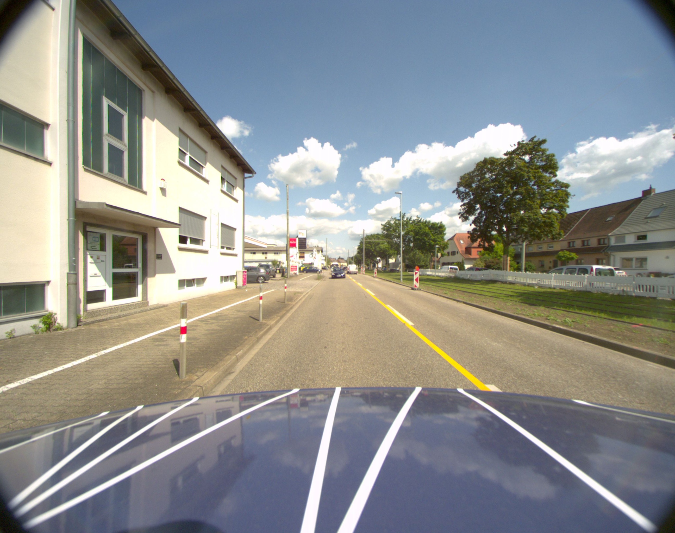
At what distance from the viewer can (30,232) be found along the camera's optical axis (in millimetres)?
4592

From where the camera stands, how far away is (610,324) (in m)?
6.83

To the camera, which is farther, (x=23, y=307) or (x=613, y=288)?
(x=613, y=288)

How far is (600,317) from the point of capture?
26.4ft

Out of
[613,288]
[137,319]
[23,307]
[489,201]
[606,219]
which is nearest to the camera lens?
[23,307]

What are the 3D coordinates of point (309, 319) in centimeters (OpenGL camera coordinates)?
(-92, -159, -742)

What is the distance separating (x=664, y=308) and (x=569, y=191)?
13607 mm

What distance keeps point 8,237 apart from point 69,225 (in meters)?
0.88

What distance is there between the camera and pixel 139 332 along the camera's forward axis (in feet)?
17.7

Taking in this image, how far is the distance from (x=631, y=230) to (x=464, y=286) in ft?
83.0

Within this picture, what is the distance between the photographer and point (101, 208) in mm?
6001

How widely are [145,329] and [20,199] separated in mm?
3281

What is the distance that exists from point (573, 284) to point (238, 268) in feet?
68.1

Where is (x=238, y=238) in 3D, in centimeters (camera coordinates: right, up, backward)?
(-601, 181, -1419)

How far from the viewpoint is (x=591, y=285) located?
1443 centimetres

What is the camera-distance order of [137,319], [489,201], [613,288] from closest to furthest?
[137,319] → [613,288] → [489,201]

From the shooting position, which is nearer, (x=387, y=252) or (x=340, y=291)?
(x=340, y=291)

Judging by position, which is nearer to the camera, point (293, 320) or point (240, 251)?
point (293, 320)

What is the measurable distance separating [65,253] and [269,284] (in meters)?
14.3

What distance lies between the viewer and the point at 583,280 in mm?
14281

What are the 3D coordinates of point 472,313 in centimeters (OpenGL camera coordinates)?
(487, -161, -867)

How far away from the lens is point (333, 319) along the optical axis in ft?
24.6

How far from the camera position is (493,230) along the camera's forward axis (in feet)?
75.5
